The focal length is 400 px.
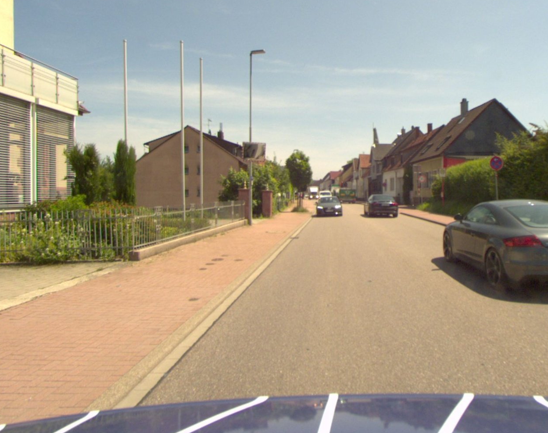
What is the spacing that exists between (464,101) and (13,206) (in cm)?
3717

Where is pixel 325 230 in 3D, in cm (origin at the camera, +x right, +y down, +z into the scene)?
(242, 61, 1740)

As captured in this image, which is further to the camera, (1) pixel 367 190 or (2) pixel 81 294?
(1) pixel 367 190

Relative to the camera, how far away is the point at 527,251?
15.5 ft

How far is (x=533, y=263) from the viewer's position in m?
4.45

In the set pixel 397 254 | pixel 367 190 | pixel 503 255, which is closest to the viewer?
pixel 503 255

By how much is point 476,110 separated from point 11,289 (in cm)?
3714

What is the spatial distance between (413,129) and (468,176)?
39.7m

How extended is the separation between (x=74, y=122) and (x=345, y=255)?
10806 millimetres

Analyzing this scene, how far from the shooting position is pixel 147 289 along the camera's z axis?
7.44 m

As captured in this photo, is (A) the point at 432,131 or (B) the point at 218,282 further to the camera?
(A) the point at 432,131

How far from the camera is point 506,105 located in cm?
3150

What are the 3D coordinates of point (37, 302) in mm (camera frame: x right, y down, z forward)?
(-3463, 1280, 6774)

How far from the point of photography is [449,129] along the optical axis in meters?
38.3

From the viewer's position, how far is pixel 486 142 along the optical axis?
32047 mm

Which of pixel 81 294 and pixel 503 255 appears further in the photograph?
pixel 81 294

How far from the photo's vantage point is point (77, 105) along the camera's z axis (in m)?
15.1

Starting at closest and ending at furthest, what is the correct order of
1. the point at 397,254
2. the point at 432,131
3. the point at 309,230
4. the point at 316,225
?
the point at 397,254 → the point at 309,230 → the point at 316,225 → the point at 432,131

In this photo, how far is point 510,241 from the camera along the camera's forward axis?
5.23 meters

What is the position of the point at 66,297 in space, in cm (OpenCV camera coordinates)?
(-321, 127, 709)

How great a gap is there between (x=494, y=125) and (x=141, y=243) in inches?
1266

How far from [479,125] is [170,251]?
30.7m

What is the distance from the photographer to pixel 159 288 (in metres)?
7.49
